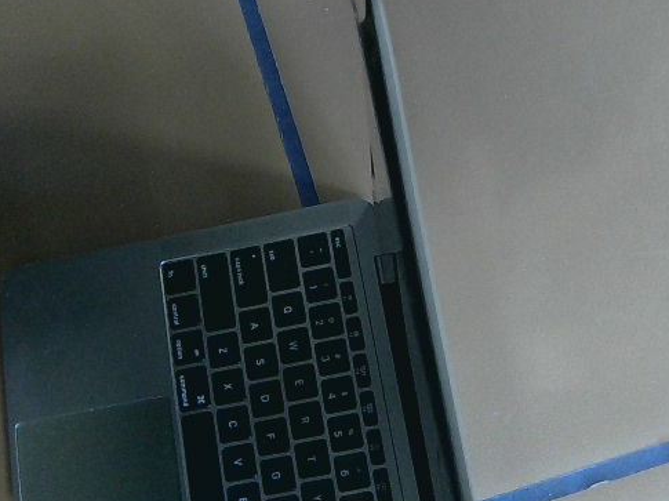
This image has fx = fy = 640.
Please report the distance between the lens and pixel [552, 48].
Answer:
35.1 centimeters
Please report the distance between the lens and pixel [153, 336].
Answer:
35.5 centimeters
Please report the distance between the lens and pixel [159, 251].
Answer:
36.2 centimeters
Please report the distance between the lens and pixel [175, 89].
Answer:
38.0 centimeters
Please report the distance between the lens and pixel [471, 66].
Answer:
35.7 centimeters
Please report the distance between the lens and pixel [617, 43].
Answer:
34.6 centimeters
